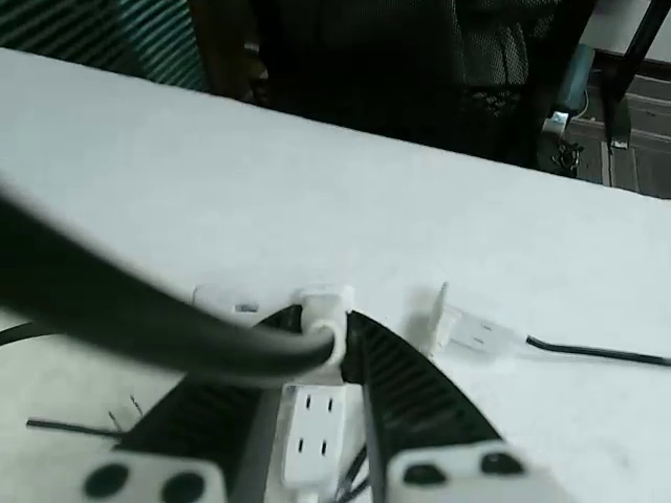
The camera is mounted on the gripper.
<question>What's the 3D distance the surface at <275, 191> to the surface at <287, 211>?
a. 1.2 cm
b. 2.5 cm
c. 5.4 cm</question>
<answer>b.</answer>
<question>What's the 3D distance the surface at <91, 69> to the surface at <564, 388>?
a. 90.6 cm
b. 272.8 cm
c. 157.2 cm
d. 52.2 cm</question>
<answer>d.</answer>
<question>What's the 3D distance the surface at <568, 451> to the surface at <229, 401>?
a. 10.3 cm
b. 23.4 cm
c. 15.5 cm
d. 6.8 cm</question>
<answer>b.</answer>
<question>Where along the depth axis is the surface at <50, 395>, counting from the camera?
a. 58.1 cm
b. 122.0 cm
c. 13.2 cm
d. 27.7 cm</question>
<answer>d.</answer>
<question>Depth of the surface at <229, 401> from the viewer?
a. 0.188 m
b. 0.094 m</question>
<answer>b.</answer>
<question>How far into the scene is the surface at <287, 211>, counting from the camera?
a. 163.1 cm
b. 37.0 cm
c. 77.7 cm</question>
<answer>b.</answer>
